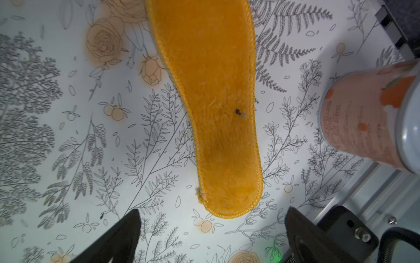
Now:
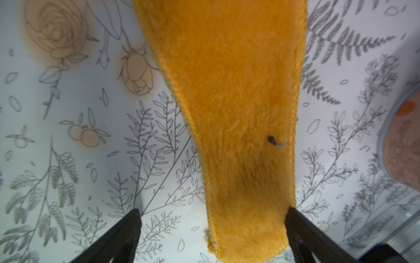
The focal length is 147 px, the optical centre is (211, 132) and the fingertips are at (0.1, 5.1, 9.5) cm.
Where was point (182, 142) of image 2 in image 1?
[179, 117]
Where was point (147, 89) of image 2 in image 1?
[157, 81]
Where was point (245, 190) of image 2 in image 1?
[223, 149]
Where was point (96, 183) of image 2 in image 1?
[119, 147]
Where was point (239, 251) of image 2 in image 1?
[222, 202]
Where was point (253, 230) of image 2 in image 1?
[231, 184]
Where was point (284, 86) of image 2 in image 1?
[243, 77]
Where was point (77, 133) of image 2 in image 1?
[109, 110]
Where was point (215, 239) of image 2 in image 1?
[203, 191]
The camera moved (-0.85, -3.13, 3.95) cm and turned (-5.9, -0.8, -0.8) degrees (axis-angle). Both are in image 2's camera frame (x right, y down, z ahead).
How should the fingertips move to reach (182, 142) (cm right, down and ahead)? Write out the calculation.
Same point in image 1: (179, 117)
Lens distortion: small
With the camera's turn undone = (179, 117) rotated by (5.9, 0.8, 0.8) degrees = (181, 101)
Shift in y = 101 - 142 = -41 px
Pixels from centre = 101 - 132 = -31 px
Depth = (focal length * move down - pixels from centre * move ahead) / shift = (147 * (-3.13) - (-31) * 3.95) / (-41) = (-460.11 - (-122.45)) / (-41) = -337.66 / (-41) = 8.2 cm
Right of the camera = (x - centre x) * depth / focal length = (182 - 211) * 8.2 / 147 = -1.6 cm
Down from the camera = (y - centre y) * depth / focal length = (142 - 132) * 8.2 / 147 = 0.6 cm
From the fingertips = (right, down, depth) - fingertips = (-1.6, 0.6, 8.2) - (0.1, 5.1, 9.5) = (-1.7, -4.5, -1.3) cm
Would closing now pinch that exact spot? no
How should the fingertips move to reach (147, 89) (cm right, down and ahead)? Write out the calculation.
Same point in image 1: (157, 81)
Lens distortion: small, but non-square pixels can throw off triangulation
Estimated depth: about 8.0 cm
Right of the camera = (x - centre x) * depth / focal length = (147 - 211) * 8.0 / 147 = -3.5 cm
Down from the camera = (y - centre y) * depth / focal length = (89 - 132) * 8.0 / 147 = -2.3 cm
From the fingertips = (right, down, depth) - fingertips = (-3.5, -2.3, 8.0) - (0.1, 5.1, 9.5) = (-3.6, -7.4, -1.5) cm
Would closing now pinch that exact spot? no
